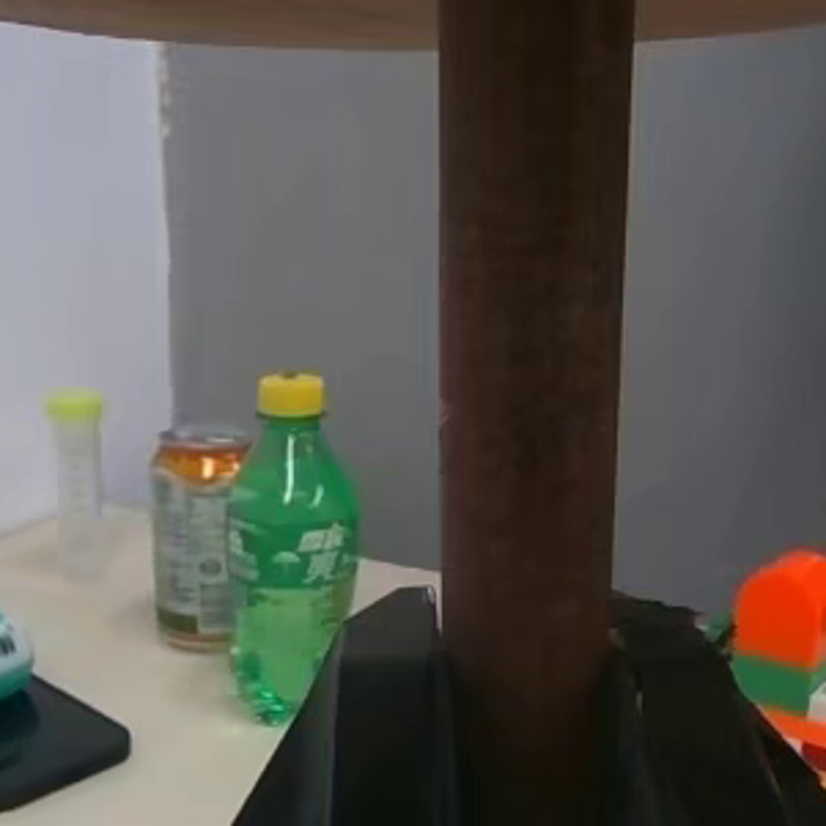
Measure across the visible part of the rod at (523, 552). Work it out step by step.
True size ≈ 1.2 cm
Opposite edges: (443, 552), (610, 552)
Size in pixels = 610 - 443 = 167 px
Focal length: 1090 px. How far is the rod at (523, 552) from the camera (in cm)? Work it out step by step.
Distance = focal length · true size / size in pixels = 1090 · 1.2 / 167 = 7.8 cm
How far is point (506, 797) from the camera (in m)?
0.08
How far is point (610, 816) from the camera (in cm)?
7.9
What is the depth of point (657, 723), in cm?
7.3
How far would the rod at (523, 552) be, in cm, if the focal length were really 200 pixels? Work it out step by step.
Distance = focal length · true size / size in pixels = 200 · 1.2 / 167 = 1.4 cm
